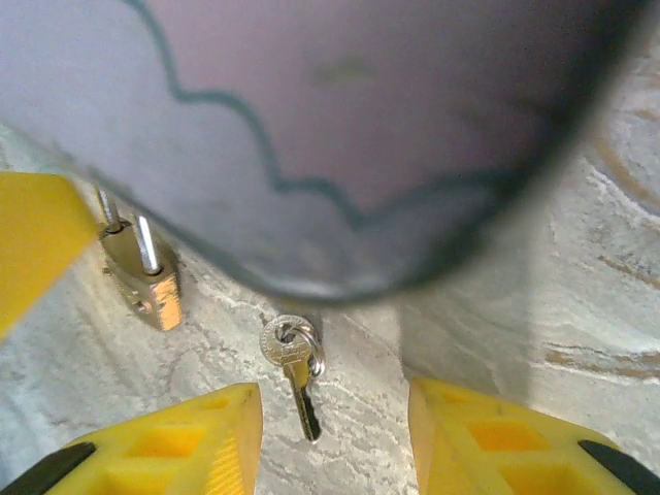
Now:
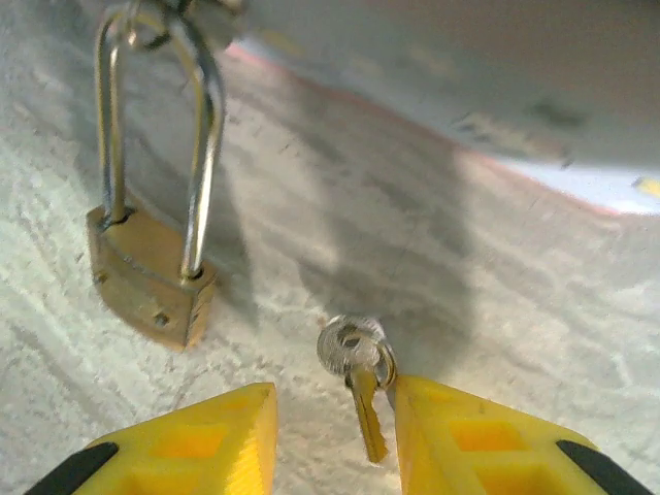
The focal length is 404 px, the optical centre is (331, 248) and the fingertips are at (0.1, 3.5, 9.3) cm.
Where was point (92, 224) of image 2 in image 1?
[97, 234]
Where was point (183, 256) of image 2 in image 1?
[141, 258]
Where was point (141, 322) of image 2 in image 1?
[132, 307]
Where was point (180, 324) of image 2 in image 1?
[151, 310]
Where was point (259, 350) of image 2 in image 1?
[221, 335]
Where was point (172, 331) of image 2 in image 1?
[150, 315]
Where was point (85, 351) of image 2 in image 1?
[116, 328]
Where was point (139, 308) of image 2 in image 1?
[129, 297]
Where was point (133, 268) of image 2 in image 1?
[117, 266]
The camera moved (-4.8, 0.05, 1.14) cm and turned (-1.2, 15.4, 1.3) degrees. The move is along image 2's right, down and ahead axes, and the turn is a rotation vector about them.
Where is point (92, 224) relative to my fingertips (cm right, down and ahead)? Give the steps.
Match in image 1: (97, 234)
Lens distortion: small
With the camera's turn undone = (97, 234) rotated by (1.2, -15.4, -1.3) degrees = (-81, 229)
Parallax in x = -81 − 92 = -173 px
Pixels from centre = -81 − 331 = -412 px
Depth = (focal length × move right − pixels from centre × move ahead) / parallax = (404 × (-4.8) − (-412) × 1.14) / (-173) = (-1939.2 − (-469.68)) / (-173) = -1469.52 / (-173) = 8.5 cm
Right of the camera = (x − centre x) × depth / focal length = (92 − 331) × 8.5 / 404 = -5.0 cm
Down from the camera = (y − centre y) × depth / focal length = (224 − 248) × 8.5 / 404 = -0.5 cm
Offset = (right, down, depth) − fingertips = (-5.0, -0.5, 8.5) − (0.1, 3.5, 9.3) = (-5.1, -4.0, -0.8) cm
Between the fingers? no
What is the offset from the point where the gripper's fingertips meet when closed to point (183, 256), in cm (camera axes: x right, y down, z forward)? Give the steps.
Match in image 1: (141, 258)
Lens distortion: small
With the camera's turn undone = (141, 258) rotated by (1.2, -15.4, -1.3) degrees = (-15, 257)
Parallax in x = -15 − 183 = -198 px
Pixels from centre = -15 − 331 = -346 px
Depth = (focal length × move right − pixels from centre × move ahead) / parallax = (404 × (-4.8) − (-346) × 1.14) / (-198) = (-1939.2 − (-394.44)) / (-198) = -1544.76 / (-198) = 7.8 cm
Right of the camera = (x − centre x) × depth / focal length = (183 − 331) × 7.8 / 404 = -2.9 cm
Down from the camera = (y − centre y) × depth / focal length = (256 − 248) × 7.8 / 404 = 0.2 cm
Offset = (right, down, depth) − fingertips = (-2.9, 0.2, 7.8) − (0.1, 3.5, 9.3) = (-3.0, -3.3, -1.5) cm
Between the fingers? no
